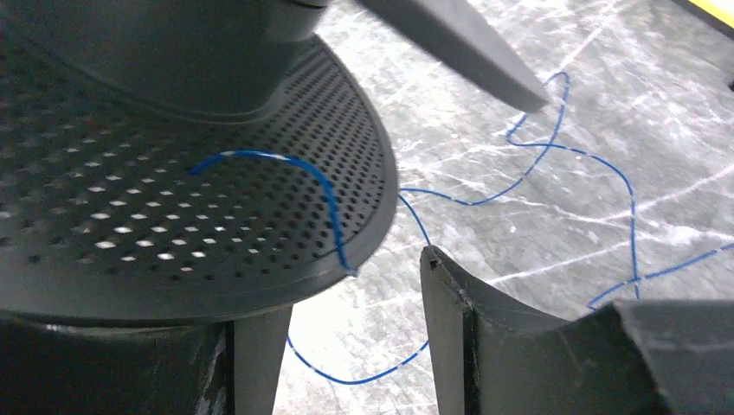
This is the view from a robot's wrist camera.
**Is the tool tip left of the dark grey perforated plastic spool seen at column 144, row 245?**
Nope.

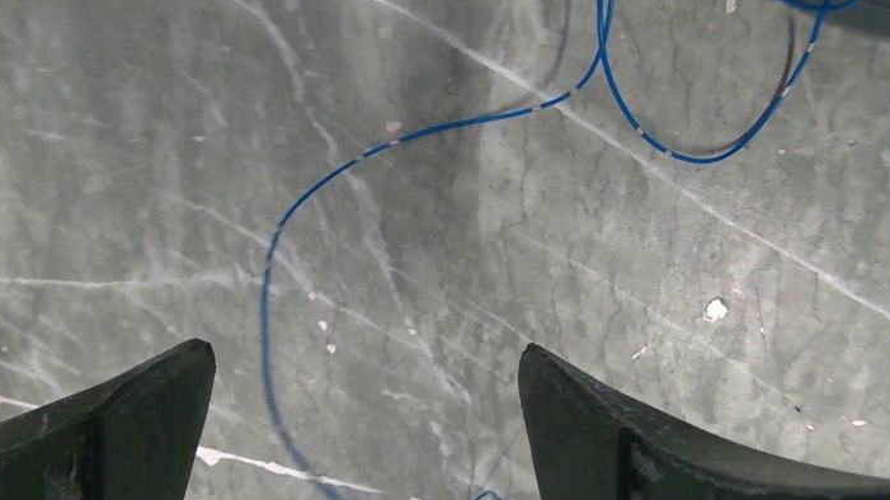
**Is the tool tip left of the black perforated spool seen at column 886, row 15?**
Yep.

